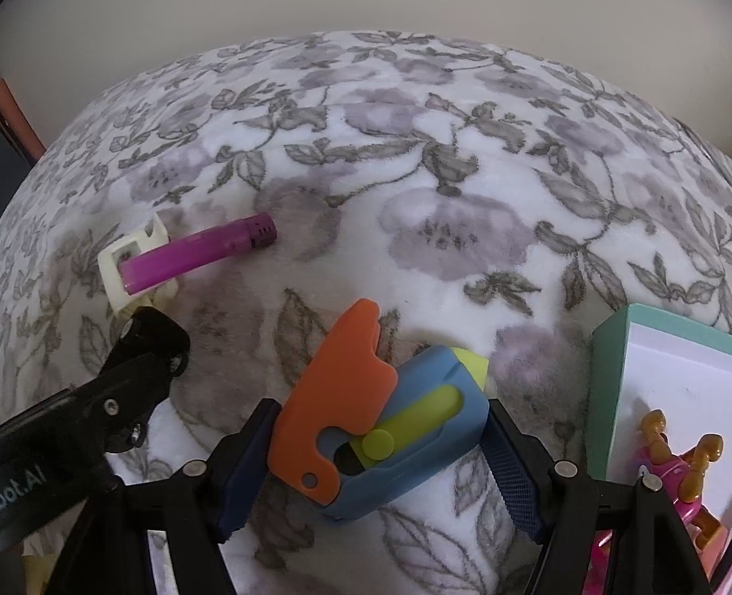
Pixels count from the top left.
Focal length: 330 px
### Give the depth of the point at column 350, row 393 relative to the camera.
Around 10.2 centimeters.

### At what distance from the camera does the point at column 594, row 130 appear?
Around 18.5 centimeters.

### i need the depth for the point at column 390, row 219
Around 15.9 centimeters.

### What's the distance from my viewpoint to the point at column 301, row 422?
Around 9.8 centimeters.

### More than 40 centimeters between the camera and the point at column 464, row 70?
No.

